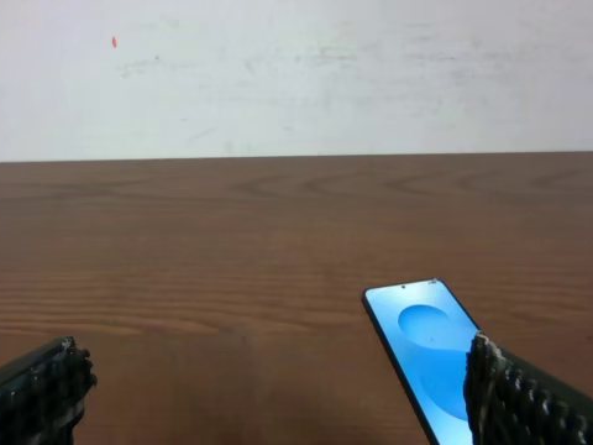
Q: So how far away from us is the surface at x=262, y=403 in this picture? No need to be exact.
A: Roughly 26 centimetres
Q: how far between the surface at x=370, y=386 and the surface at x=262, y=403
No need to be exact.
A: Roughly 7 centimetres
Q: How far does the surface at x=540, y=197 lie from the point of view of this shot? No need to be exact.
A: Roughly 51 centimetres
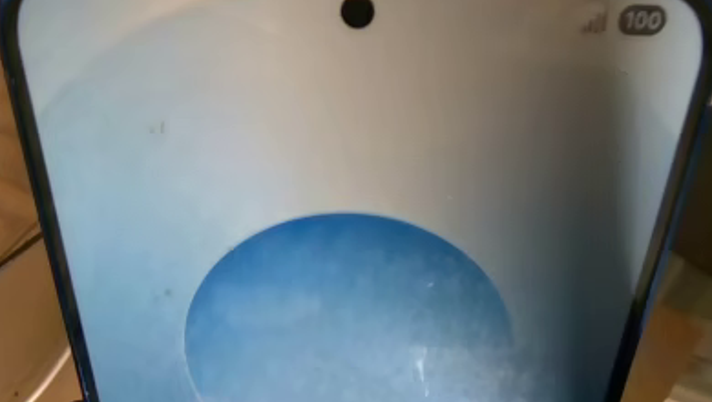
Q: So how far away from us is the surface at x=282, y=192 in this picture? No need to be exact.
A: Roughly 7 centimetres
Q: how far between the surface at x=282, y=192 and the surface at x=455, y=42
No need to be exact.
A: Roughly 3 centimetres
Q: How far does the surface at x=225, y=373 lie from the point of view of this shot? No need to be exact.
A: Roughly 8 centimetres
